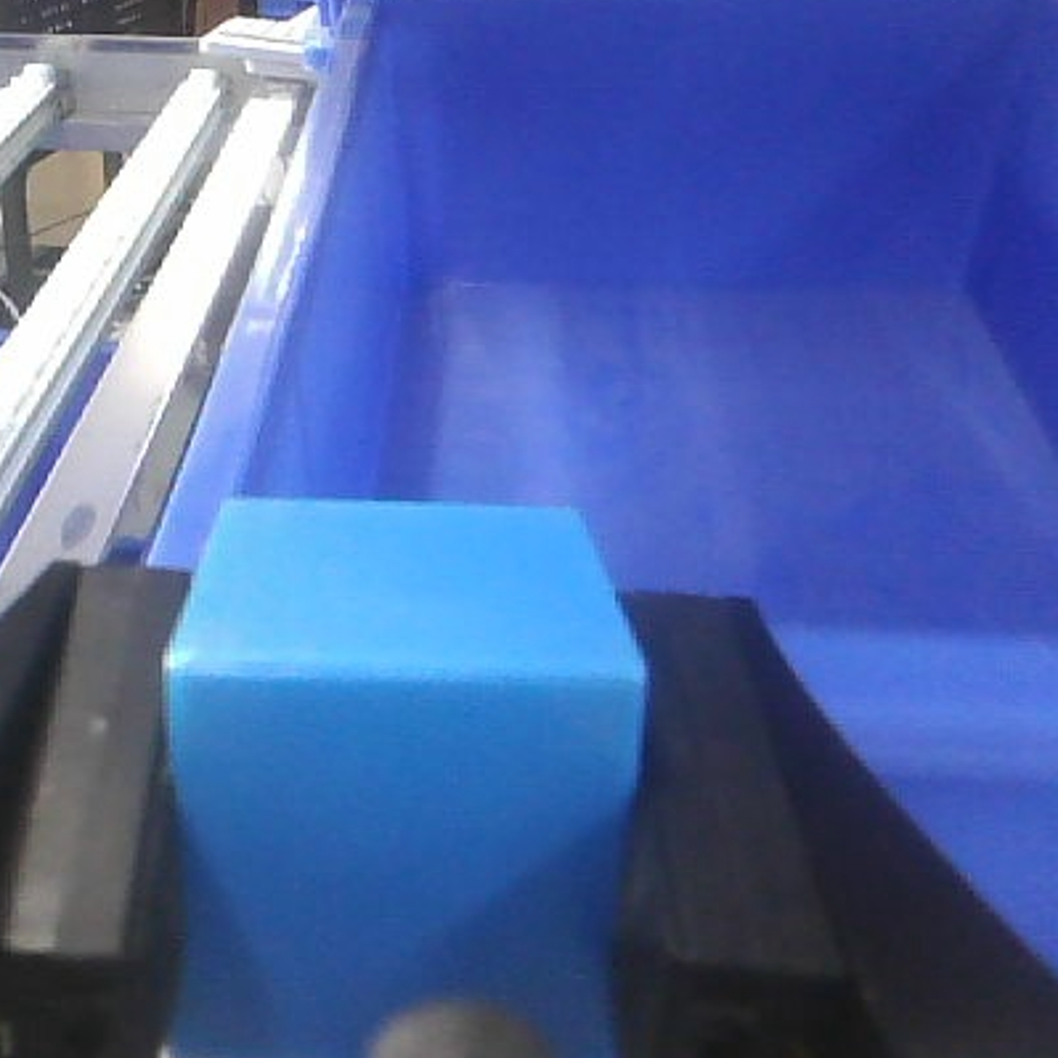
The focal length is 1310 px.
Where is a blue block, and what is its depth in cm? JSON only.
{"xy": [409, 685], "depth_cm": 8.8}
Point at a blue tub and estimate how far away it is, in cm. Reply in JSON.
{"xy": [844, 290], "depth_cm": 70.9}
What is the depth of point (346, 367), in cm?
50.5
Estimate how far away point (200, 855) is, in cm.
9.4
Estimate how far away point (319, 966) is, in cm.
9.9
